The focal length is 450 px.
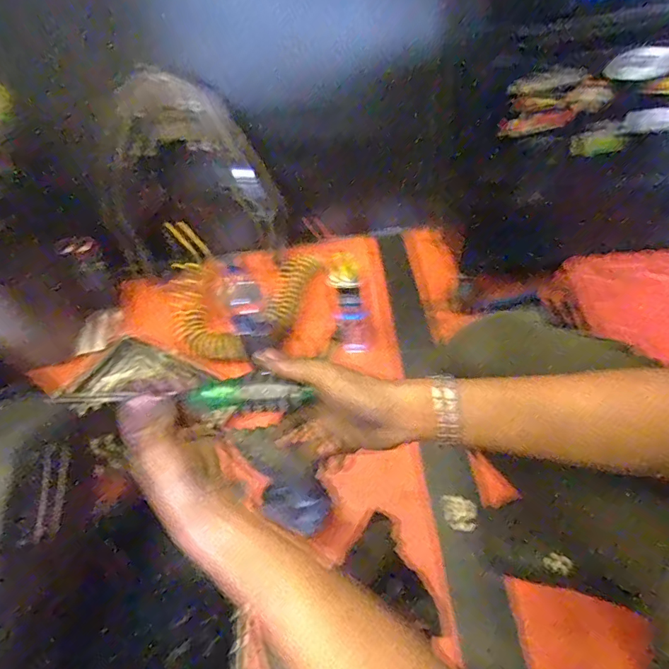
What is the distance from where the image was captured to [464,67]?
0.747 m

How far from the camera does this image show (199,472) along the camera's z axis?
39.8 cm

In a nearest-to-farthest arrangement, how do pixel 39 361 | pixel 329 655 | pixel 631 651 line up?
pixel 329 655 < pixel 631 651 < pixel 39 361

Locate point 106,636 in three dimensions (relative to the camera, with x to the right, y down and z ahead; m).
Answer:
(-0.309, 0.409, 0.605)

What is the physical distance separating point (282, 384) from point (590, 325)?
710 mm

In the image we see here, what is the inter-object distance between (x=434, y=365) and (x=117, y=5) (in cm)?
88.4

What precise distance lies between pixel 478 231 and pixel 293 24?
21.97 inches

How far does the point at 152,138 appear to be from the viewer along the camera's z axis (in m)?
0.896

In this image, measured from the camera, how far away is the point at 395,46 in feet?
2.665

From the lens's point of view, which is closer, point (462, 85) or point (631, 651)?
point (631, 651)

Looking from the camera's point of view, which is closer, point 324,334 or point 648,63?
point 648,63

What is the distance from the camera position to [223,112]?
2.851 feet

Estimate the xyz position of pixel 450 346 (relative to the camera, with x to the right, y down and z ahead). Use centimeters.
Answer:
(24.7, 2.5, 95.3)

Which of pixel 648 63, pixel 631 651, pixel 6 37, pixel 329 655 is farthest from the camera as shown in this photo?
pixel 6 37

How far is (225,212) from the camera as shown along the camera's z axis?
3.311 ft

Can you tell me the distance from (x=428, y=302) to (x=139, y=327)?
681mm

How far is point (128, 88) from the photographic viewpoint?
0.834 meters

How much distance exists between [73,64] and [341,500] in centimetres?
90.4

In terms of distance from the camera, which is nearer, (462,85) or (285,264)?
(462,85)

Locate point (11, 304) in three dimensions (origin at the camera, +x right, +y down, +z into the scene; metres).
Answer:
(-0.629, -0.059, 0.870)

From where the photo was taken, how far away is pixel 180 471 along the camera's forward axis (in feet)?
1.272

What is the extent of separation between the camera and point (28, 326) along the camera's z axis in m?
0.900
